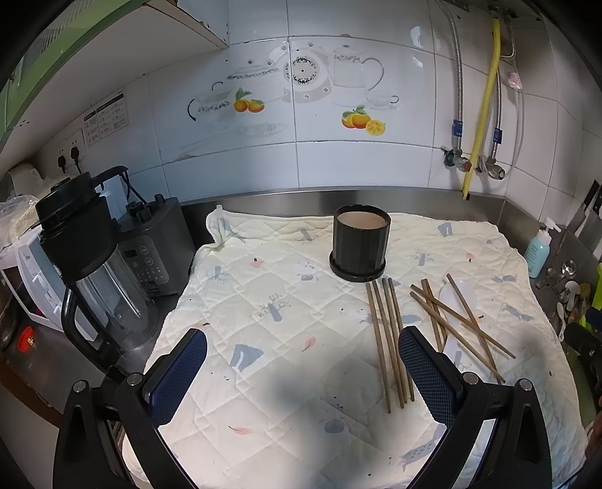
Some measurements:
<question>Looking at the round black holder, how wide is it (mm)? Number only.</question>
<answer>95</answer>
<question>What is the depth value of the round black holder (mm)? Number only.</question>
<answer>362</answer>
<question>Which of these two is further from the camera: the pale wooden chopstick at x=371, y=301, the quilted cloth?</question>
<answer>pale wooden chopstick</answer>
